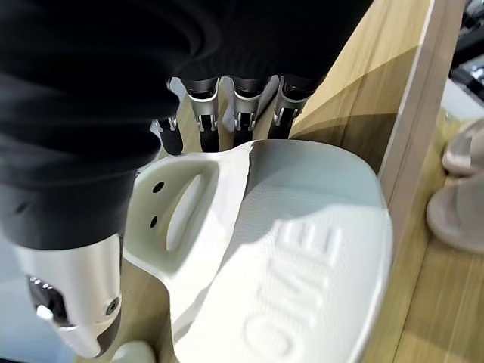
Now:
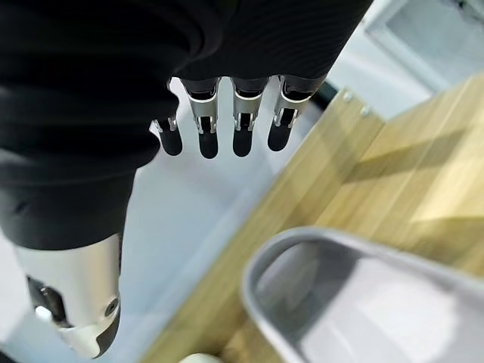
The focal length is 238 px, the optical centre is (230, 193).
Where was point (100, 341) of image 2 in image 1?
on the gripper
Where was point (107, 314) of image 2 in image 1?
on the gripper
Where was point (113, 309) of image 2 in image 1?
on the gripper
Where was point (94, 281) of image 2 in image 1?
on the gripper
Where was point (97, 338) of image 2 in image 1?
on the gripper
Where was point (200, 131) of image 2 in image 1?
on the gripper
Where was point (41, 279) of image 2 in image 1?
on the gripper
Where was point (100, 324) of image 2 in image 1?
on the gripper
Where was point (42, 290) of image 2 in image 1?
on the gripper
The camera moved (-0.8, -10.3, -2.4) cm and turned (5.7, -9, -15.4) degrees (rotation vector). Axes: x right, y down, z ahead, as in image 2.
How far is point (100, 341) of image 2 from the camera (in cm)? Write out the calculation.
In image 1: it moves with the camera, so can't triangulate
Depth by eye ~ 8.1 cm
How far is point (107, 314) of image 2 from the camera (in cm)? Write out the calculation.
In image 1: it moves with the camera, so can't triangulate
Depth by eye ~ 7.7 cm
